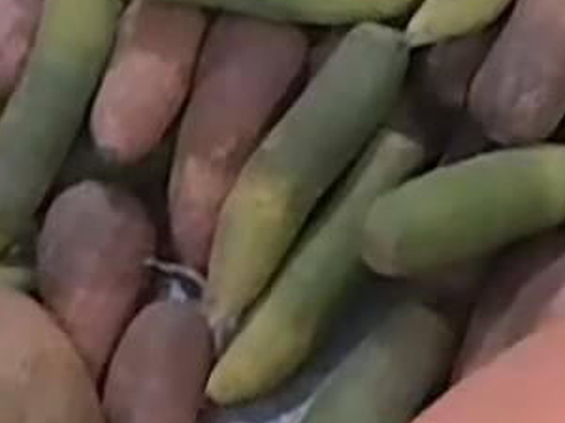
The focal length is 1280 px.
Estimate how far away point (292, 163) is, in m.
0.79
